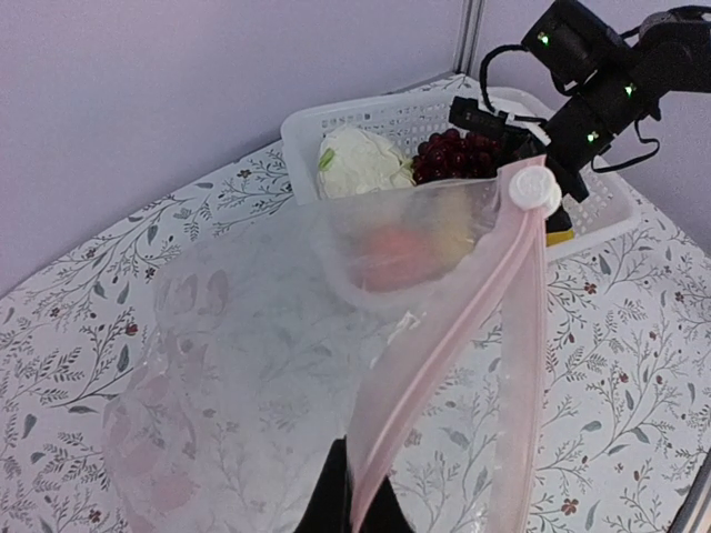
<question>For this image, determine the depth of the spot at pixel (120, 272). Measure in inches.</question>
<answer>~15.8 inches</answer>
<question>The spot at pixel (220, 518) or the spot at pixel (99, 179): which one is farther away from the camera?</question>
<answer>the spot at pixel (99, 179)</answer>
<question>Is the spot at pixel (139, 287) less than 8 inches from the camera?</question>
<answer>nope</answer>
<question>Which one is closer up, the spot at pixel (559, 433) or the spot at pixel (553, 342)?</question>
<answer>the spot at pixel (559, 433)</answer>
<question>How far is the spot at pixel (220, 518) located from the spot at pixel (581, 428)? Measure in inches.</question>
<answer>~13.5 inches</answer>
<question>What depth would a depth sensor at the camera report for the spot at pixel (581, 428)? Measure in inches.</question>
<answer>~11.8 inches</answer>
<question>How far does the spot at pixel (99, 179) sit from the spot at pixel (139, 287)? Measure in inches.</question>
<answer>~6.1 inches</answer>
